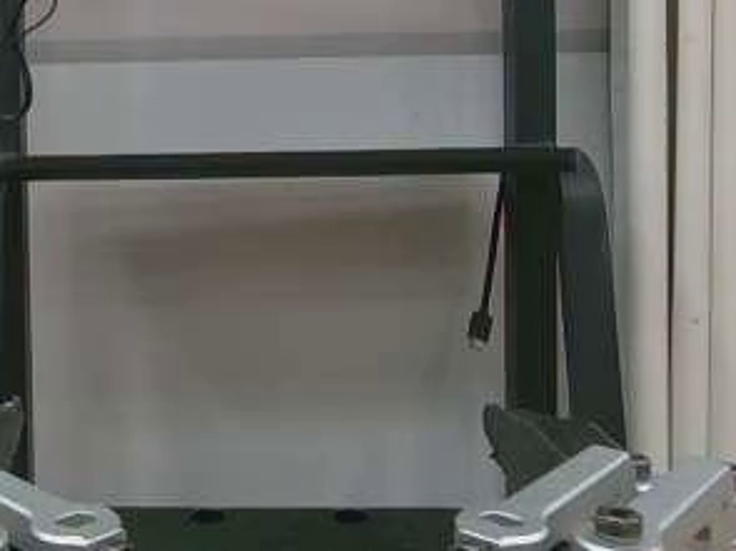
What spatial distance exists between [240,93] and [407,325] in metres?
0.32

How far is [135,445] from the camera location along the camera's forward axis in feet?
3.54

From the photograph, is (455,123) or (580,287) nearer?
(580,287)

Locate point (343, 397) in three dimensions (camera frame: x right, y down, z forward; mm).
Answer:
(-32, 135, 1108)

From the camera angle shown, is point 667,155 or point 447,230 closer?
point 667,155

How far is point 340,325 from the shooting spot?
3.603 feet

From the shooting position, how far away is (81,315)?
41.51 inches

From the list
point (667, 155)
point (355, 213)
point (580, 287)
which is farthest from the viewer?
point (355, 213)

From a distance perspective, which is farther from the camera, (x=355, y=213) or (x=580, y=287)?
(x=355, y=213)

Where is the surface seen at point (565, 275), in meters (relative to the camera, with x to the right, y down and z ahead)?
(0.164, -0.002, 0.871)

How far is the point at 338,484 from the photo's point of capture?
3.668 feet

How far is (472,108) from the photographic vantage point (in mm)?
1093

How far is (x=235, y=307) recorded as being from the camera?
3.539ft

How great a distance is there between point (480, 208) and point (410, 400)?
227 millimetres

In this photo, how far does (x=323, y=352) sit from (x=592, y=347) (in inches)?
13.35

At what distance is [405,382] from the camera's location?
111.7 cm

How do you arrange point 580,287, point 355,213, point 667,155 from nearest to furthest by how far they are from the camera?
point 580,287 < point 667,155 < point 355,213

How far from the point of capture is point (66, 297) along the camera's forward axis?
1.05 meters

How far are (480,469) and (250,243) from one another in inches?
14.20

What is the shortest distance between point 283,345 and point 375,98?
0.29 metres

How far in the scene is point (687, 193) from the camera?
0.99 meters

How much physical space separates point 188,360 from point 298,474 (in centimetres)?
17.8

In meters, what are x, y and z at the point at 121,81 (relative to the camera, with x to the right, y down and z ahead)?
(-0.270, -0.213, 1.031)
